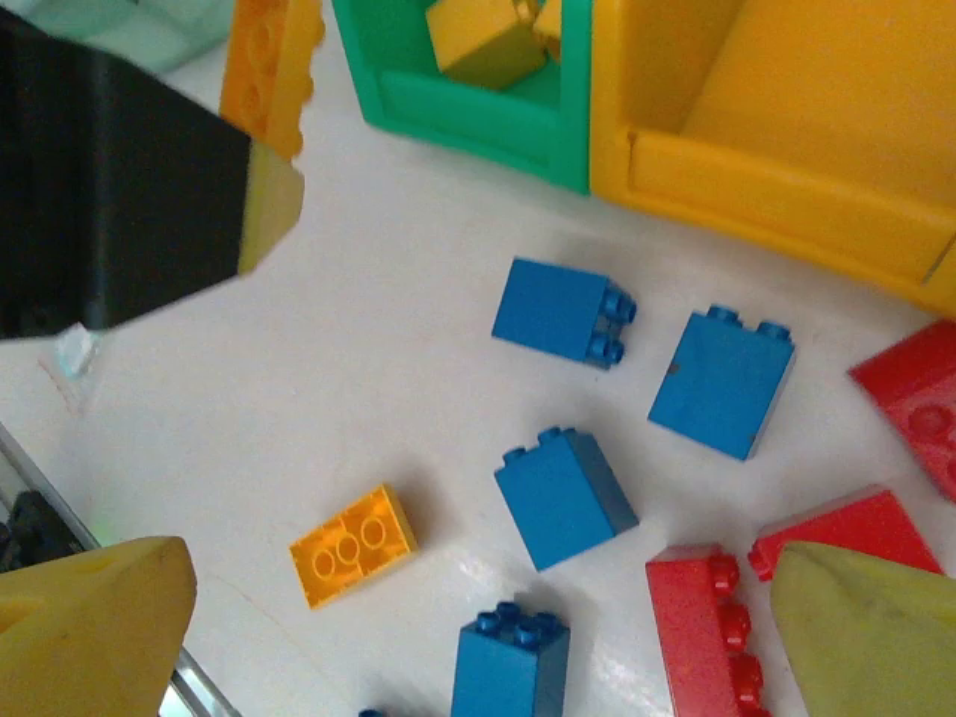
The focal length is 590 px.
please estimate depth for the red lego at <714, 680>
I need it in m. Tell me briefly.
Seen from the camera, the red lego at <714, 680> lies at a depth of 0.171 metres.
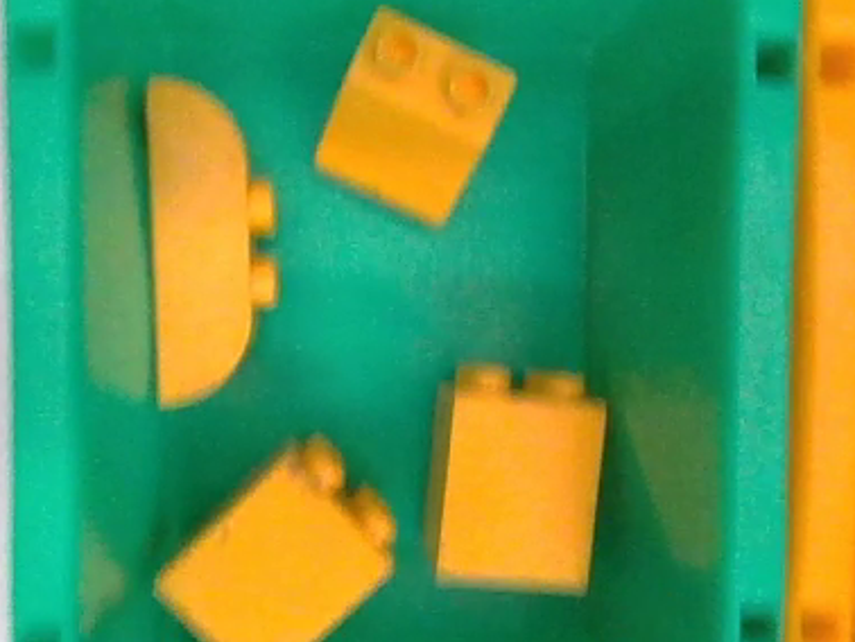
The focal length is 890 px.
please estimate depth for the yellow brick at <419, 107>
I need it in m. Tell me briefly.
Seen from the camera, the yellow brick at <419, 107> lies at a depth of 0.176 metres.
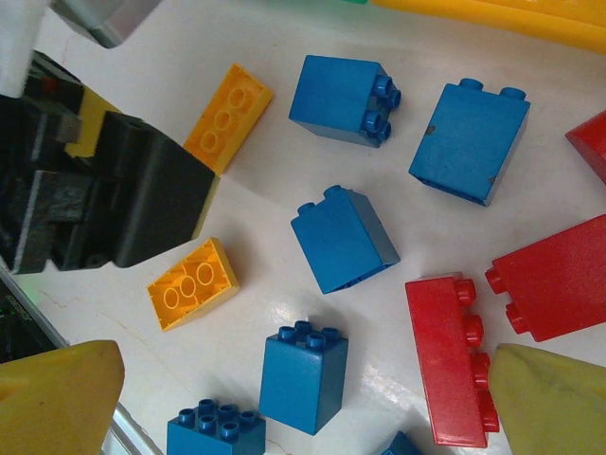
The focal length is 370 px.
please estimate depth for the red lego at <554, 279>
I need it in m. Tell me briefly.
Seen from the camera, the red lego at <554, 279> lies at a depth of 0.127 metres.
